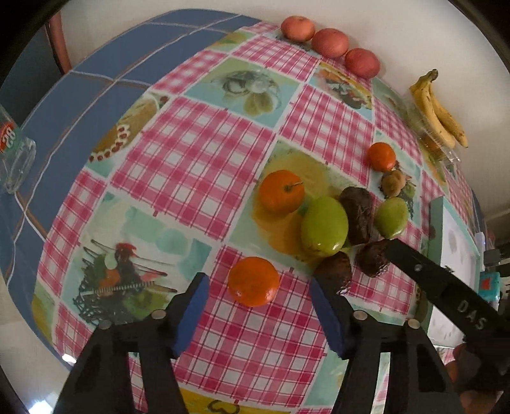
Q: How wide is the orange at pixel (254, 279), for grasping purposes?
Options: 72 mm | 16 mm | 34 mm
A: 34 mm
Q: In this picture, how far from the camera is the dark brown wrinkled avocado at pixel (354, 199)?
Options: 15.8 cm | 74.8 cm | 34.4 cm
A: 15.8 cm
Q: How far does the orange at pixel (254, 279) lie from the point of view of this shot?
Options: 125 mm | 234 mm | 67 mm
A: 125 mm
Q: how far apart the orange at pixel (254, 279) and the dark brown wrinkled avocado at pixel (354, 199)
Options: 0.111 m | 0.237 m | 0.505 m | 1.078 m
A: 0.111 m
